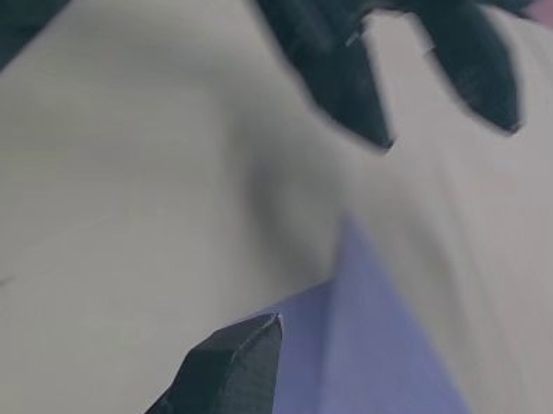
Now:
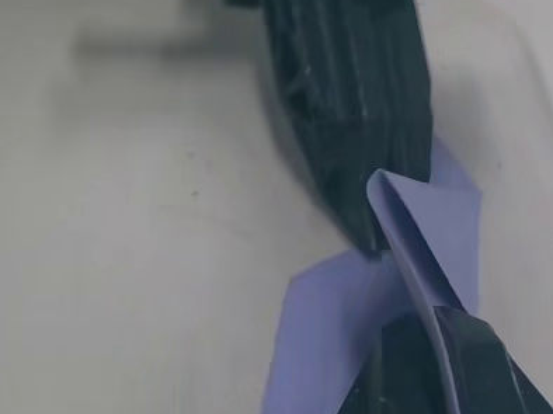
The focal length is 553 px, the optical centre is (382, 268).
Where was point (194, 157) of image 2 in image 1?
[150, 290]
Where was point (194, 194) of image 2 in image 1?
[152, 317]
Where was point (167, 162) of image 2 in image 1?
[131, 295]
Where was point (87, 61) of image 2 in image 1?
[68, 225]
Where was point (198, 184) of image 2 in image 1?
[154, 310]
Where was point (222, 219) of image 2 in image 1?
[173, 333]
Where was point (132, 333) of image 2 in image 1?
out of view
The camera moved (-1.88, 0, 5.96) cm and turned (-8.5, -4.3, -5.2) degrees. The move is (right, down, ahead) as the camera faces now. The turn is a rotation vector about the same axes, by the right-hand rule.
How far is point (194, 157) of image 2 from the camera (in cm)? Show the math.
Match in image 1: (150, 290)
Lens distortion: small
Corrected for the turn = (150, 290) rotated by (8.5, 4.3, 5.2) degrees = (199, 189)
Disparity in y = 189 − 157 = 32 px
Pixels from centre = 189 − 268 = -79 px
Depth = (focal length × move down − pixels from centre × move ahead) ÷ disparity = (553 × 0 − (-79) × 5.96) ÷ 32 = (0 − (-470.84)) ÷ 32 = 470.84 ÷ 32 = 14.7 cm
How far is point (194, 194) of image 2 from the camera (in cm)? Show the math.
Match in image 1: (152, 317)
Lens distortion: small
Corrected for the turn = (152, 317) rotated by (8.5, 4.3, 5.2) degrees = (199, 216)
Disparity in y = 216 − 194 = 22 px
Pixels from centre = 216 − 268 = -52 px
Depth = (focal length × move down − pixels from centre × move ahead) ÷ disparity = (553 × 0 − (-52) × 5.96) ÷ 22 = (0 − (-309.92)) ÷ 22 = 309.92 ÷ 22 = 14.1 cm
